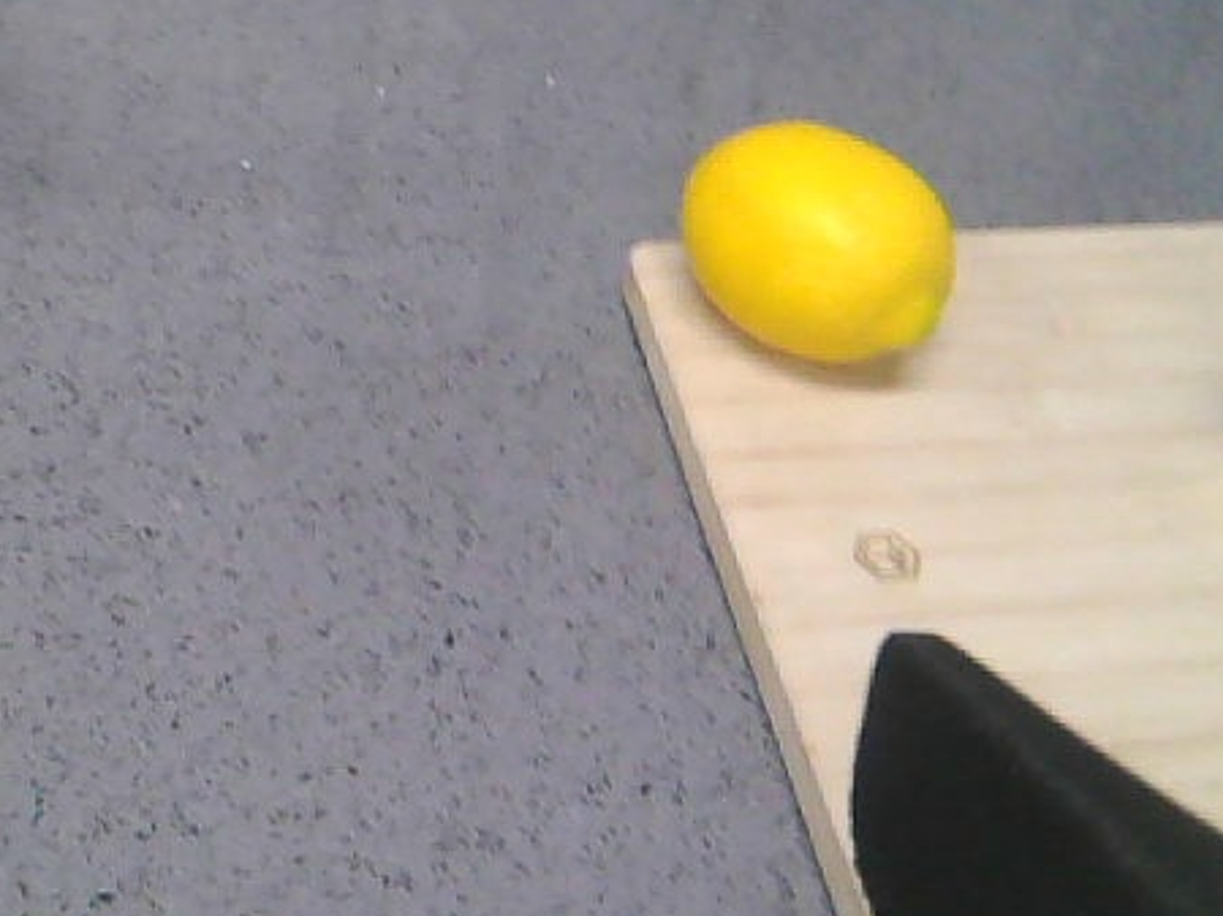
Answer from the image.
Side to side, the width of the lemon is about 8 cm.
